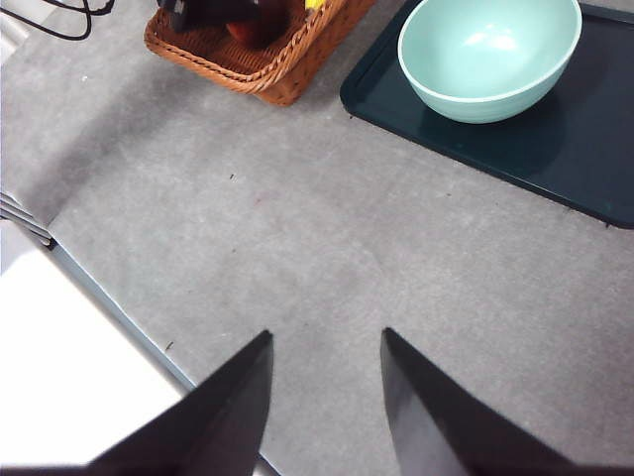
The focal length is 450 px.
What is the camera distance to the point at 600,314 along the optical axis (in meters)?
0.269

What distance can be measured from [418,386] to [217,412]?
39 mm

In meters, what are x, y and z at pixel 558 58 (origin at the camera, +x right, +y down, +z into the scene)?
(0.163, -0.125, 0.313)

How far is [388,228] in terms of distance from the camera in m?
0.339

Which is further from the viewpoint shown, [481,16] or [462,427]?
[481,16]

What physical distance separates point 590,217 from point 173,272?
32.4 centimetres

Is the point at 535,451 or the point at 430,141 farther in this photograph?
the point at 430,141

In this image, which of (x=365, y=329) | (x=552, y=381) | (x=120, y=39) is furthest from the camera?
(x=120, y=39)

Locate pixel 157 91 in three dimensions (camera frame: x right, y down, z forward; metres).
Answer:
(-0.189, -0.163, 0.505)

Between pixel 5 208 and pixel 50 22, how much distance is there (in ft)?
1.055

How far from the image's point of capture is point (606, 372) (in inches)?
10.08

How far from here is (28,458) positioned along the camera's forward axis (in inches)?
14.13

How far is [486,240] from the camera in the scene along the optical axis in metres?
0.311

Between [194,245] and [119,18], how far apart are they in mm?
393

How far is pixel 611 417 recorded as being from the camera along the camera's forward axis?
0.247m

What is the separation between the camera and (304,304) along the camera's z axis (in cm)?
33.6

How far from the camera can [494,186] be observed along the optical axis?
0.325m

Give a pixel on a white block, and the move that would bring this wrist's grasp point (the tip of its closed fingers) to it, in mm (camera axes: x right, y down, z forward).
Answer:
(59, 377), offset (-226, 90, 259)
